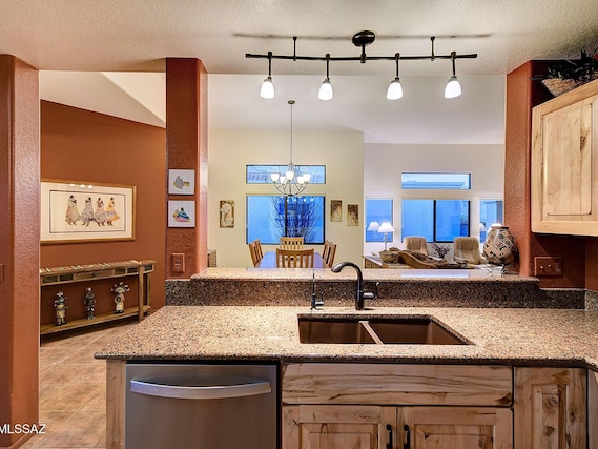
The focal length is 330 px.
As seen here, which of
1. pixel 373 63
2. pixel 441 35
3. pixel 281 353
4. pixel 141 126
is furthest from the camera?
pixel 141 126

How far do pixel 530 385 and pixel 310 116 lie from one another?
4.76m

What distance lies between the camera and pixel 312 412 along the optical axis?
48.9 inches

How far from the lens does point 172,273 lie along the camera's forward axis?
1.95 meters

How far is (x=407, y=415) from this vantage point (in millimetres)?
1243

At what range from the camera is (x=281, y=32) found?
1742 mm

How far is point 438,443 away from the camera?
1.24 meters

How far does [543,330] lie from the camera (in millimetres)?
1540

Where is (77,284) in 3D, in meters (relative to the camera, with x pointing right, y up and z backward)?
(-2.62, -0.71, -3.87)

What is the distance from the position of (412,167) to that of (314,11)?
22.1 feet

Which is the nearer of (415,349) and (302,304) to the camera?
(415,349)

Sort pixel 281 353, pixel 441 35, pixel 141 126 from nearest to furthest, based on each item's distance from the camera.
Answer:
pixel 281 353 → pixel 441 35 → pixel 141 126

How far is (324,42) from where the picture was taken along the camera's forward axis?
73.0 inches

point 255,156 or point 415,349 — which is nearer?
point 415,349

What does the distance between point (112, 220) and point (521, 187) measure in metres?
4.29

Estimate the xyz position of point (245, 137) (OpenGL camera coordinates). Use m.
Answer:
(-1.02, 1.65, -6.29)

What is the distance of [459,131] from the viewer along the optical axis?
6.41 m

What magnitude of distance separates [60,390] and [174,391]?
84.9 inches

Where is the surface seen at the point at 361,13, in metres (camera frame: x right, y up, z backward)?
(0.29, 1.00, -1.59)

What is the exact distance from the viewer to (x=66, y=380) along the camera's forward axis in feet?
9.10

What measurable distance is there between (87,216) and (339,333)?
140 inches

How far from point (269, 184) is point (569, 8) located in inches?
201

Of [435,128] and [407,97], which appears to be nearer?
[407,97]
